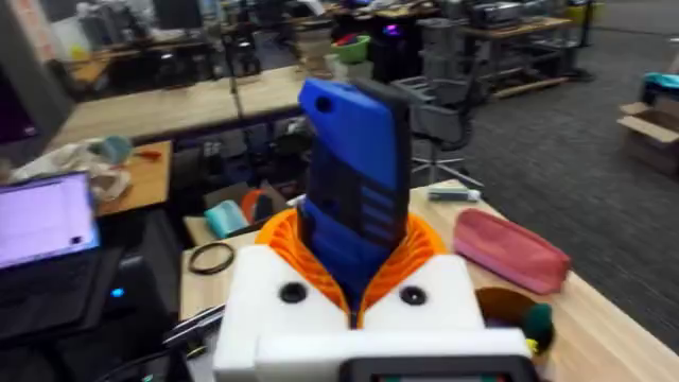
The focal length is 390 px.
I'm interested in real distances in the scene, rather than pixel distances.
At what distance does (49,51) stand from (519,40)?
16.242 ft

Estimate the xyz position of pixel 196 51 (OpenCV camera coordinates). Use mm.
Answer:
(-1704, -1545, 4489)

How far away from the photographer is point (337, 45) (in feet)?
7.575

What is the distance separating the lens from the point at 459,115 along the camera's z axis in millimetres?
2334

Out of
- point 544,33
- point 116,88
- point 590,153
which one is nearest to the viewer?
point 590,153

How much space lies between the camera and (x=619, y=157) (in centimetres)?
318.8

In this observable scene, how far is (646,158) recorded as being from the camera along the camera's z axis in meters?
3.047

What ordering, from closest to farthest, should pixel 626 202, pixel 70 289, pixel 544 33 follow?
pixel 70 289 < pixel 626 202 < pixel 544 33

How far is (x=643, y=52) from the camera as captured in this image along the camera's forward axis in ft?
18.442

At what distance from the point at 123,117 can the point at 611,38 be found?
753.3 cm

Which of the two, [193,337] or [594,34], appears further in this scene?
[594,34]

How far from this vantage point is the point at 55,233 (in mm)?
916

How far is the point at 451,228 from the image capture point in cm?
95.2

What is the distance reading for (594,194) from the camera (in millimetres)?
2745

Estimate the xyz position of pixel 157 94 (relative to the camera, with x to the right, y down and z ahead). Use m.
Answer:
(-1.230, -0.593, 2.557)

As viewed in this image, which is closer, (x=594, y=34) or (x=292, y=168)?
(x=292, y=168)

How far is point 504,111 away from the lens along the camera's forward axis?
4.247 metres

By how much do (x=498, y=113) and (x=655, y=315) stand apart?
2.782 m

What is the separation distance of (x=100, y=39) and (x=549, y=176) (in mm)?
4670

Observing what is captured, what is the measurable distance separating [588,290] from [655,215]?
2312 mm

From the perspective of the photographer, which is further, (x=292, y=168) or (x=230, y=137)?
(x=230, y=137)

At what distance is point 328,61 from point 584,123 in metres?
2.771

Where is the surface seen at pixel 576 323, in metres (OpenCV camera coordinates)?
(0.408, 0.243, 0.681)
